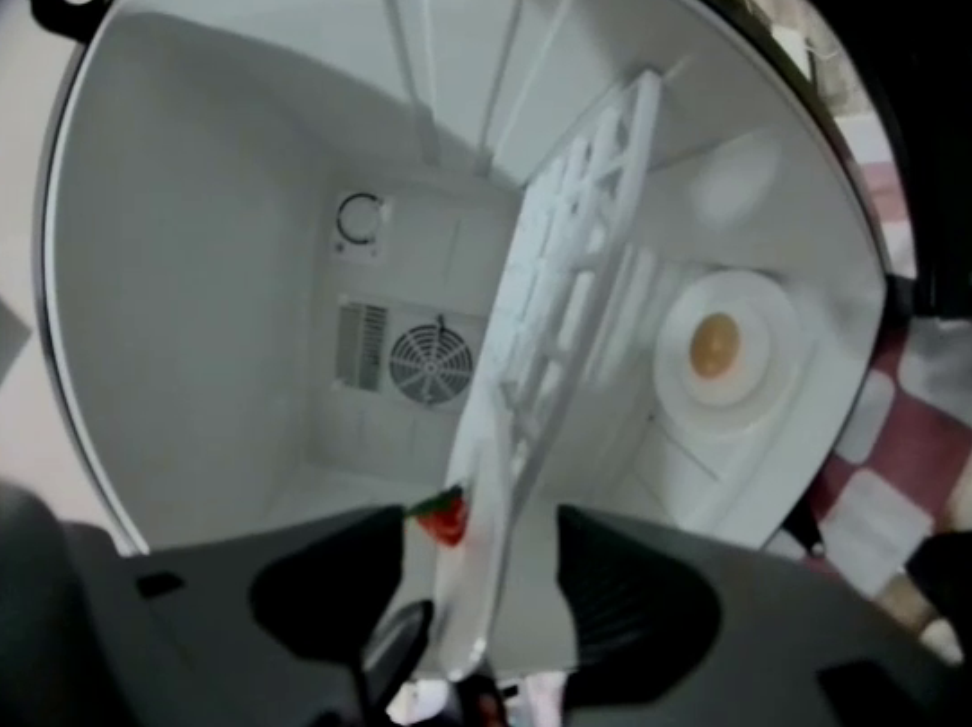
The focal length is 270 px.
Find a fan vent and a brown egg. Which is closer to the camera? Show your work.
Fan vent: at (430, 361), depth ≈ 25.3 cm
Brown egg: at (719, 354), depth ≈ 17.7 cm
Depths: 17.7 < 25.3
Closer to the camera: brown egg
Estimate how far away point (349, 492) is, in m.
0.284
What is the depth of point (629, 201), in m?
0.062
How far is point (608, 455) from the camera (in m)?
0.320
